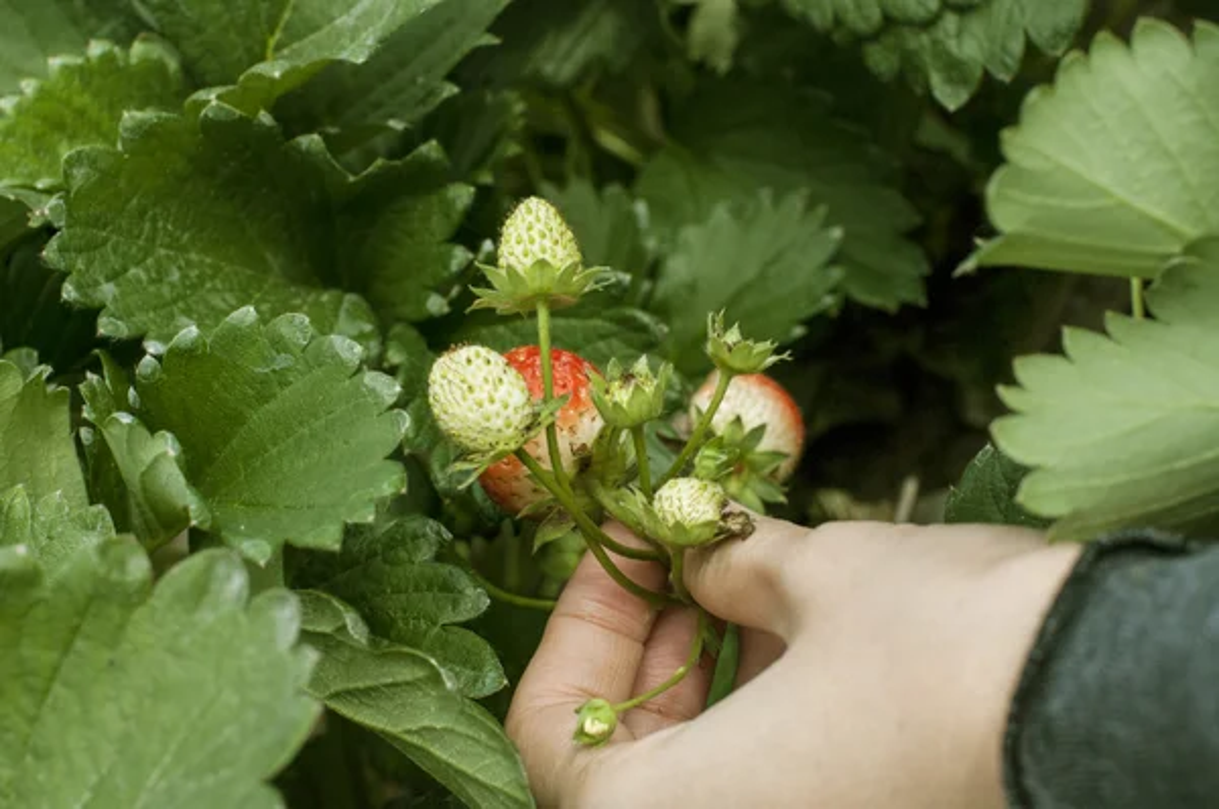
Prompt: Can you tell how far the strawberry cluster at (x=612, y=429) is from the camera? [cm] Answer in JSON.
Response: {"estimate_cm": 42.2}

Prompt: In the actual world, the strawberry cluster at (x=612, y=429) is how far from the green stem at (x=549, y=393)? [cm] Answer in JSON.
Response: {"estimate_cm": 1.7}

Prompt: What's the z-distance of the green stem at (x=549, y=393) from the camera? [cm] Answer in JSON.
Response: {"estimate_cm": 41.3}

Prompt: The green leaf at (x=202, y=230) closer than 30 centimetres to the lens? Answer in JSON.
Response: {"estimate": false}

Prompt: From the surface at (x=344, y=238), how far is the green leaf at (x=202, y=230)? [cm] Answer in JSON.
Response: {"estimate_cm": 3.9}

Prompt: depth from camera for the surface at (x=155, y=210)
[cm] Answer in JSON.
Response: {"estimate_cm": 47.0}

Prompt: Distance of the surface at (x=878, y=19) from the lens? [cm] Answer in JSON.
Response: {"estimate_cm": 53.2}

Prompt: What's the camera's distance to the surface at (x=218, y=242)? [cm] Answer in JSON.
Response: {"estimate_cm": 48.2}

